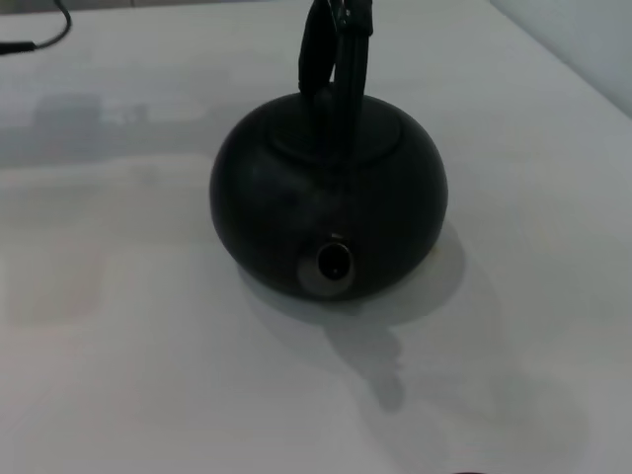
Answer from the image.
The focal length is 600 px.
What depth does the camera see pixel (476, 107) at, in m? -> 0.506m.
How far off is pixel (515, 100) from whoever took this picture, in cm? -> Close to 51.7cm.
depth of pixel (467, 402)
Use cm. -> It's about 29.1cm away.
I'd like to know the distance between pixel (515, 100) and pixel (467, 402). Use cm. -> Straight line: 31.5cm.
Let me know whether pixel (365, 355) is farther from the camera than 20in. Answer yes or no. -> no
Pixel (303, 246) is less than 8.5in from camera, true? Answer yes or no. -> no
